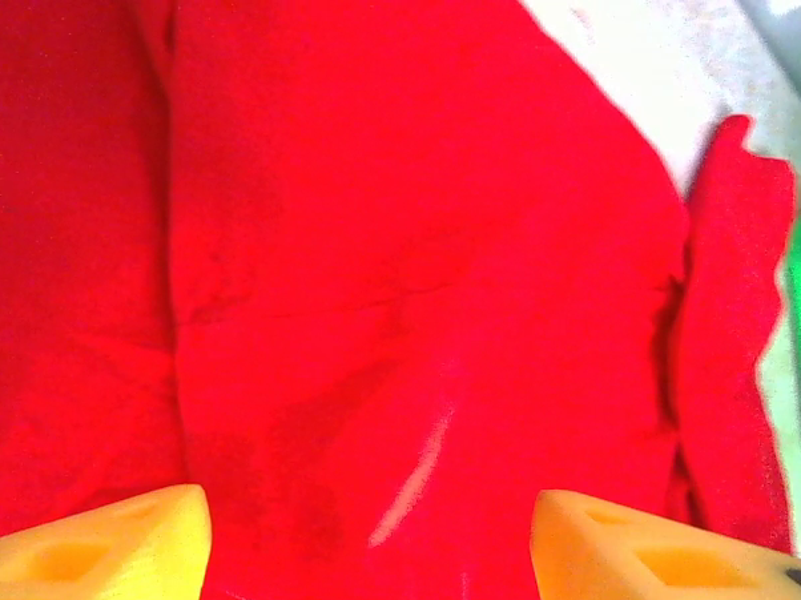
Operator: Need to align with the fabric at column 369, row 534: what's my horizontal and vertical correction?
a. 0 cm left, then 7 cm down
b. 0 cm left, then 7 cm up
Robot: a. 0 cm left, then 7 cm down
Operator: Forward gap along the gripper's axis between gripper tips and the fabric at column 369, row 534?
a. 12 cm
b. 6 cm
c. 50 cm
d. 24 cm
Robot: b. 6 cm
